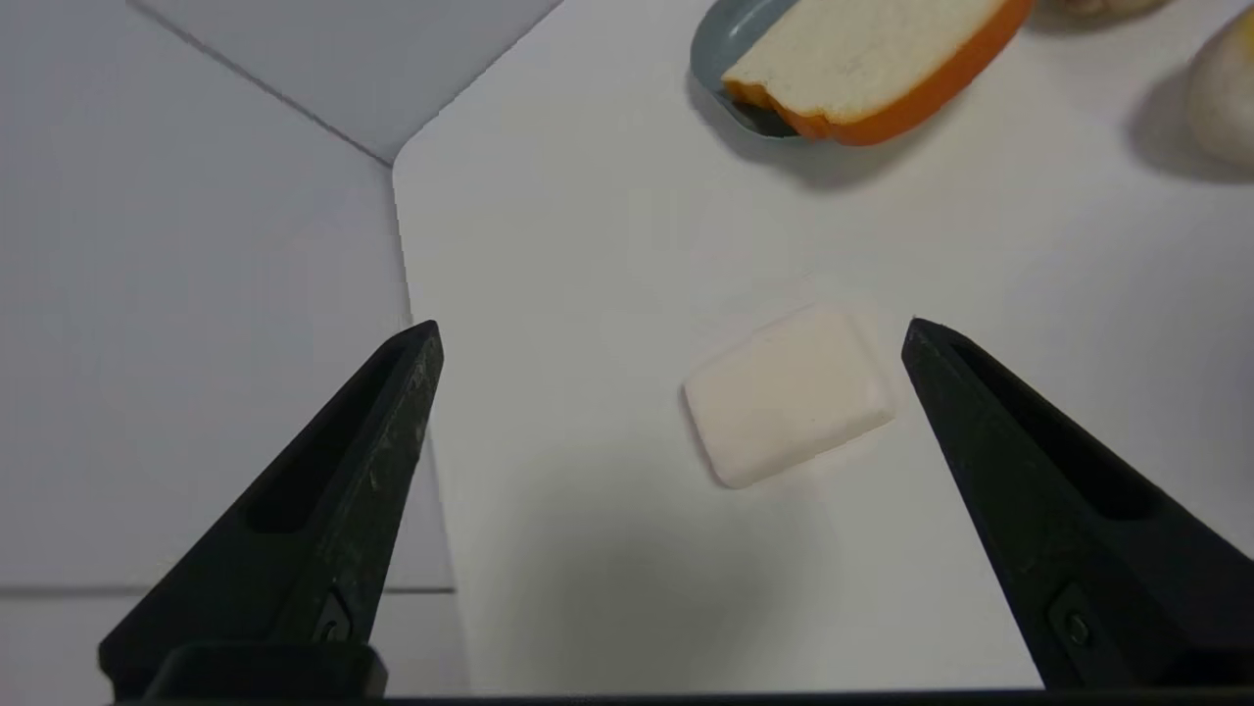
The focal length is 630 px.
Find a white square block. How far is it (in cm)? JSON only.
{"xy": [790, 395], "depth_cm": 28.1}
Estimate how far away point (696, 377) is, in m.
0.31
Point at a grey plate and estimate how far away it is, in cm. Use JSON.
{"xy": [729, 40], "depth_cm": 38.1}
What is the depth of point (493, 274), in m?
0.46
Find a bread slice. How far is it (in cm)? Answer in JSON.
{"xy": [859, 65], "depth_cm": 28.3}
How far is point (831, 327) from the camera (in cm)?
27.9
